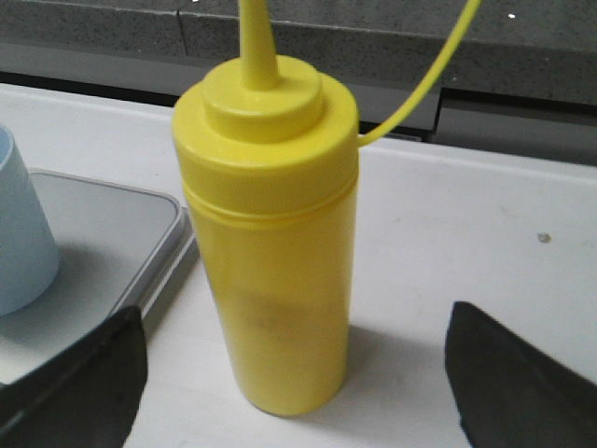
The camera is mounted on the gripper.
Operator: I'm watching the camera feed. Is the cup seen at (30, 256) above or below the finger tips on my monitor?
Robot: above
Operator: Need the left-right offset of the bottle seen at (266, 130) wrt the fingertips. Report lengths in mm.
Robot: left: 12 millimeters
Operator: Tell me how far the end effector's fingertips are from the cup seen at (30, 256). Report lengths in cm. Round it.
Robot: 18 centimeters
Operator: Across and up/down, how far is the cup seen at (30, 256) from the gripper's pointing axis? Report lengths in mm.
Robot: left: 138 millimeters, down: 32 millimeters
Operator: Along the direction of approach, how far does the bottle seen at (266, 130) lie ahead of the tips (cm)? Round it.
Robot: 3 centimeters
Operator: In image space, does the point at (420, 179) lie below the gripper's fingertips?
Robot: no
